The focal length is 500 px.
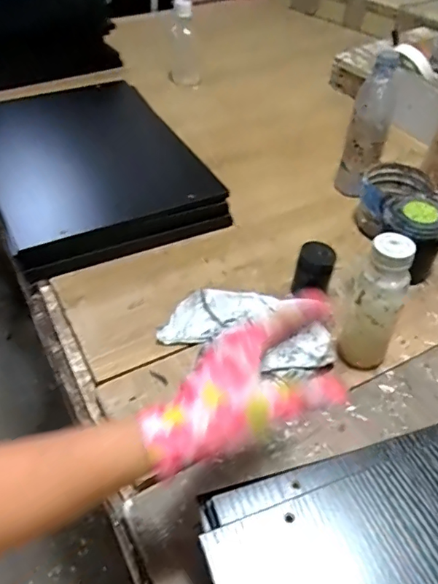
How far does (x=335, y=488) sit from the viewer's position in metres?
0.341

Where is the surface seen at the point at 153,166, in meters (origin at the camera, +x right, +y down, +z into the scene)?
(-0.175, -0.333, 1.333)

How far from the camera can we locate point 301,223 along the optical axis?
31.09 inches

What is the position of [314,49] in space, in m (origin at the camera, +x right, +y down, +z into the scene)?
(0.221, -0.561, 1.159)

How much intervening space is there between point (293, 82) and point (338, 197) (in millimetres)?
365

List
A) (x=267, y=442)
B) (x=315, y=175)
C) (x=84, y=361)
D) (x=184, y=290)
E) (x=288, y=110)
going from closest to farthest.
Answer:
(x=267, y=442), (x=84, y=361), (x=184, y=290), (x=315, y=175), (x=288, y=110)

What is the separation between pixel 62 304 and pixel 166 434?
0.377 metres

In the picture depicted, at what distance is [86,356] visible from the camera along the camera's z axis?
23.61 inches

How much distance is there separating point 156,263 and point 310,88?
0.590 m

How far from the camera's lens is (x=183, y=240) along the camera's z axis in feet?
2.429

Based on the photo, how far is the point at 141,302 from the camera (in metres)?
0.657

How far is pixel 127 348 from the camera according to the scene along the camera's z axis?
0.601 meters

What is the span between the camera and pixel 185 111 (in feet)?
3.373

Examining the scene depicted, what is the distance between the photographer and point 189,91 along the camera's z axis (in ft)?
3.558

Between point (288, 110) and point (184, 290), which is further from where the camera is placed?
point (288, 110)

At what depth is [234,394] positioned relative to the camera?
321mm

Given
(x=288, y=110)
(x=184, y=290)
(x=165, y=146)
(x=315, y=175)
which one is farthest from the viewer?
(x=165, y=146)

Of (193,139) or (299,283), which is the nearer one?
(299,283)

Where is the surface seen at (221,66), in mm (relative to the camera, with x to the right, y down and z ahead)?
(5, -488, 1086)

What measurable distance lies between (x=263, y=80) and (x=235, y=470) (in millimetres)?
863

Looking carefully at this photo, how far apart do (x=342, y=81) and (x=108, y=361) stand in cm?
79.4

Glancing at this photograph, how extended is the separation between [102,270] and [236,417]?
1.433 feet

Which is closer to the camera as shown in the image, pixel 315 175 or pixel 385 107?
pixel 385 107
